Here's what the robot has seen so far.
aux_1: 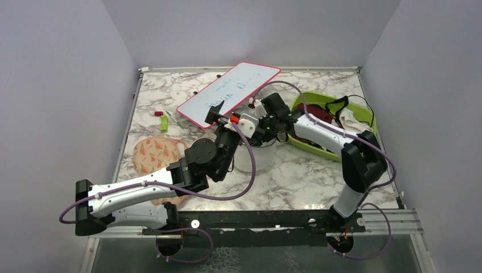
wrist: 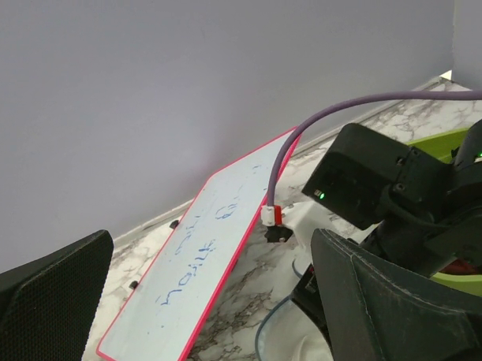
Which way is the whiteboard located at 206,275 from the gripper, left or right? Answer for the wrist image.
Left, no doubt.
